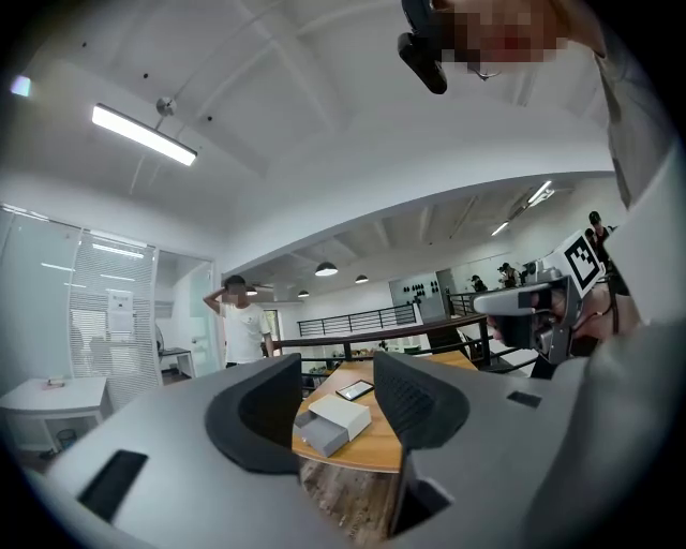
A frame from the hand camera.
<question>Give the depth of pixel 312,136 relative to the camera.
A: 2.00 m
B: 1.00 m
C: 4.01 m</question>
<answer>A</answer>
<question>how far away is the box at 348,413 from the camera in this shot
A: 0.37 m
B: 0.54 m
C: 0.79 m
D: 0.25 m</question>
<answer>B</answer>
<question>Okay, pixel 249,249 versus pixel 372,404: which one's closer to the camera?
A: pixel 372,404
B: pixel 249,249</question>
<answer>A</answer>
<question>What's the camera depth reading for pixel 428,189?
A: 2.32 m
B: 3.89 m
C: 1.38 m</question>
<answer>C</answer>
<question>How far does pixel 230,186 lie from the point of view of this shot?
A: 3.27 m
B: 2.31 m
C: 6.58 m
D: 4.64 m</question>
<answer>B</answer>
